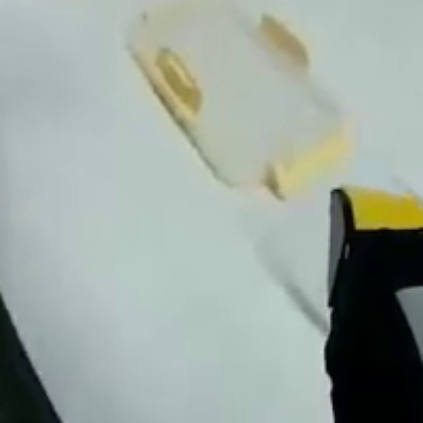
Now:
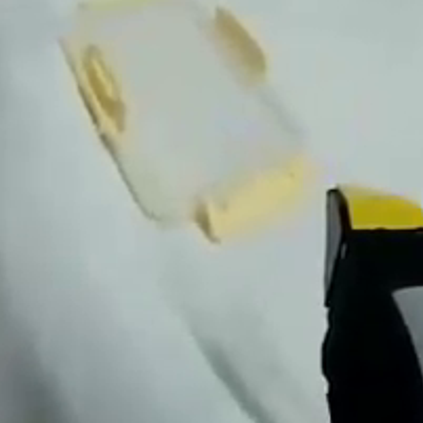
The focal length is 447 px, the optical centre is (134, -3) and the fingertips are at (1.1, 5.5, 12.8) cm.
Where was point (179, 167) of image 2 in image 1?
[247, 142]
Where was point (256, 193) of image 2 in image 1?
[310, 162]
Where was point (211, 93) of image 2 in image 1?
[265, 83]
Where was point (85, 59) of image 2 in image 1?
[158, 59]
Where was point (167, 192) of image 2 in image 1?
[238, 163]
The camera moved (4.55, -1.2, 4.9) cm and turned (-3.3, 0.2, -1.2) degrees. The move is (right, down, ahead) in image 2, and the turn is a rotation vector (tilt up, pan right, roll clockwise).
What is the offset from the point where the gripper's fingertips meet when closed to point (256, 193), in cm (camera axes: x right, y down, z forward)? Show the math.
Same point in image 1: (310, 162)
Lens distortion: large, but it mostly cancels out here
Without the rotation = (310, 162) rotated by (3.3, -0.2, 1.2) degrees = (302, 137)
Shift in y = 137 − 193 = -56 px
Pixels from centre = 137 − (-3) = 140 px
Depth = (focal length × move down − pixels from centre × move ahead) ÷ shift = (447 × (-1.2) − 140 × 4.9) ÷ (-56) = (-536.4 − 686) ÷ (-56) = -1222.4 ÷ (-56) = 21.8 cm
Right of the camera ≈ 6.6 cm
Down from the camera ≈ 10.6 cm
Offset = (right, down, depth) − fingertips = (6.6, 10.6, 21.8) − (1.1, 5.5, 12.8) = (5.5, 5.1, 9.0) cm
Between the fingers? no
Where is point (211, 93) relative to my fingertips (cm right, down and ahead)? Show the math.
Same point in image 1: (265, 83)
Lens distortion: small
Without the rotation = (265, 83) rotated by (3.3, -0.2, 1.2) degrees = (261, 59)
Shift in x = 261 − 211 = 50 px
Pixels from centre = 261 − 134 = 127 px
Depth = (focal length × move right − pixels from centre × move ahead) ÷ shift = (447 × 4.55 − 127 × 4.9) ÷ 50 = (2033.85 − 622.3) ÷ 50 = 1411.55 ÷ 50 = 28.2 cm
Right of the camera ≈ 5.0 cm
Down from the camera ≈ 6.3 cm
Offset = (right, down, depth) − fingertips = (5.0, 6.3, 28.2) − (1.1, 5.5, 12.8) = (3.9, 0.8, 15.4) cm
Between the fingers? no
